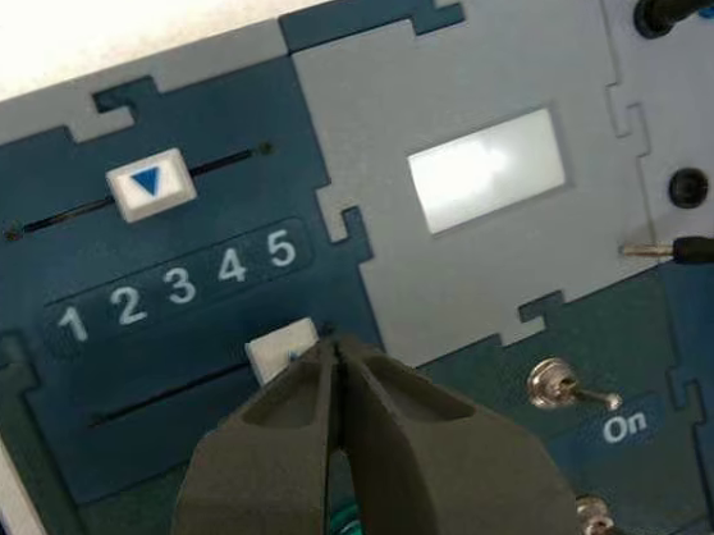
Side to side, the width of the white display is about 2.4 cm.
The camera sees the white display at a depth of 16.8 cm.
